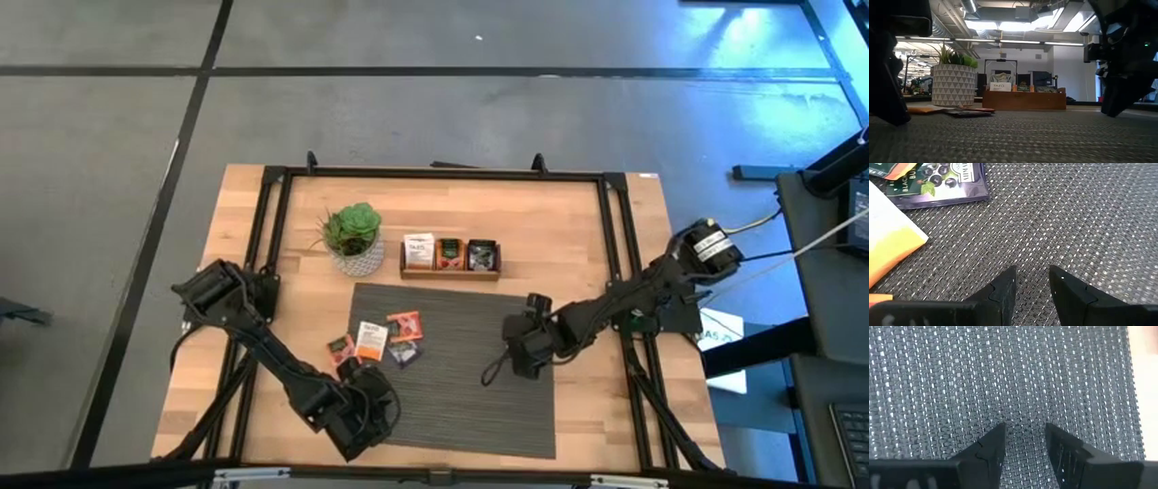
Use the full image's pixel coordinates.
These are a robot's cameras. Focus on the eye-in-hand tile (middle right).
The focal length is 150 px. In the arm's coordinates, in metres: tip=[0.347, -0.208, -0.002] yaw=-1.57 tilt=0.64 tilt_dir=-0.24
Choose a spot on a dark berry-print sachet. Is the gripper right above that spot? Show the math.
Dark berry-print sachet: pixel (946, 181)
Where the gripper would land: (1025, 272)
Offset right in the image ~ -0.069 m
Offset up in the image ~ 0.076 m
Image right, in the arm's axes = (cos(yaw), sin(yaw)) = (cos(-1.57), sin(-1.57)) = (0.001, -1.000)
Image up, in the arm's axes = (-sin(yaw), cos(yaw)) = (1.000, 0.001)
Move = offset right * image right + offset up * image up = -0.069 * (0.001, -1.000) + 0.076 * (1.000, 0.001) = (0.076, 0.069) m
New position = tip + move = (0.347, -0.208) + (0.076, 0.069) = (0.423, -0.139) m
Length of the move = sqrt(0.076**2 + 0.069**2) = 0.103 m
Lined up (within 0.02 m)? 0.103 >= 0.02, so no
